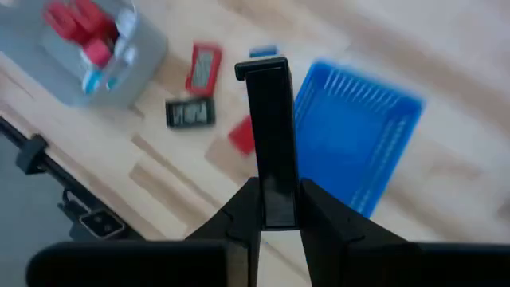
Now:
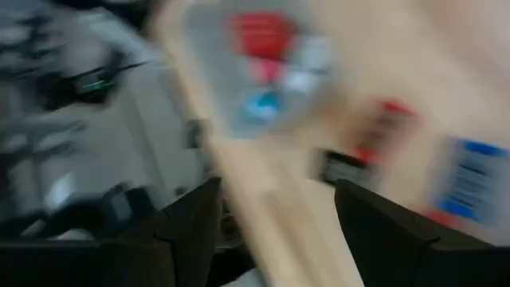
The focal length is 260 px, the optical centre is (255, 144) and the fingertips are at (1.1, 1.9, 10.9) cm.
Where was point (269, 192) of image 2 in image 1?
[137, 164]
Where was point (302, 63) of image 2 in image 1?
[122, 35]
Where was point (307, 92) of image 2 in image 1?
[130, 59]
